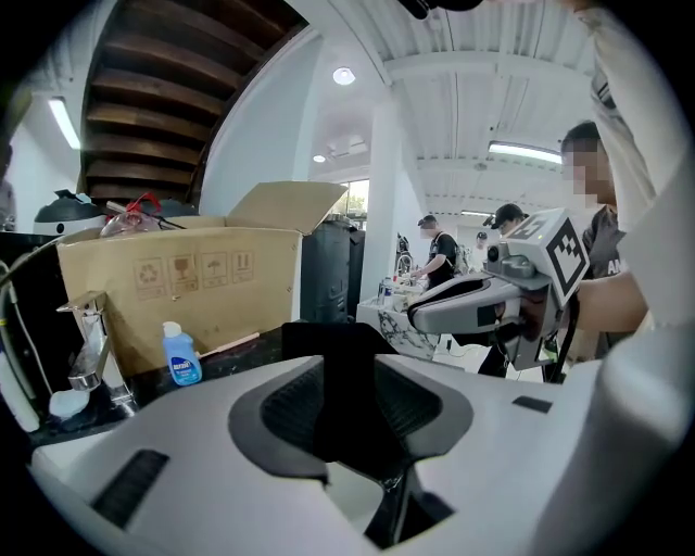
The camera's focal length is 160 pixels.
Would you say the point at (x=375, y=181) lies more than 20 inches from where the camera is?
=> yes
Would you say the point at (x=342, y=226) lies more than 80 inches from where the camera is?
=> no
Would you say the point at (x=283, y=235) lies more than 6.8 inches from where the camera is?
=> yes
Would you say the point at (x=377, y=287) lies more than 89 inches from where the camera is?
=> no
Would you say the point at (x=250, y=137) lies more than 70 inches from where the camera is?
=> no
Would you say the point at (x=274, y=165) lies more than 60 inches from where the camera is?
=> no
